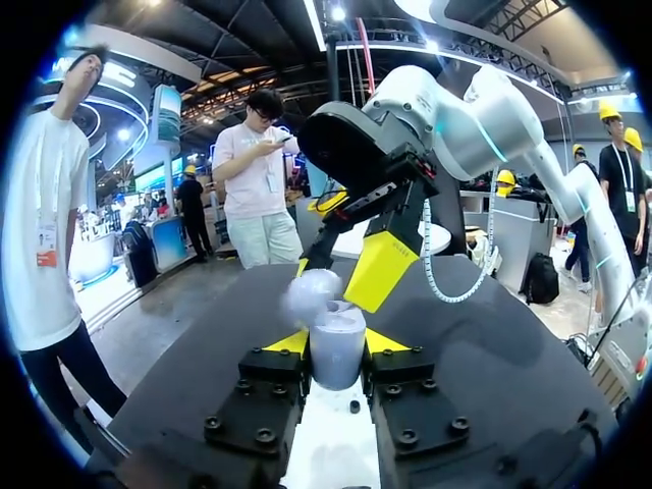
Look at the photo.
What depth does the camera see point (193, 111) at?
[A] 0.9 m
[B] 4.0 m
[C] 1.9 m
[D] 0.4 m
[B]
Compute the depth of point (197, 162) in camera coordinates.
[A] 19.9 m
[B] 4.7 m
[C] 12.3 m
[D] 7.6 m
[B]
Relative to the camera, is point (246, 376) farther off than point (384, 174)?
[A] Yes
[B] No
[B]
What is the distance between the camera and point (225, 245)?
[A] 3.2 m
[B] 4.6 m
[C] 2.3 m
[A]
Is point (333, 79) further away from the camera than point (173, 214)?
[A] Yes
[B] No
[B]
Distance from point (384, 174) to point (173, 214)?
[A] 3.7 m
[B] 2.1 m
[A]
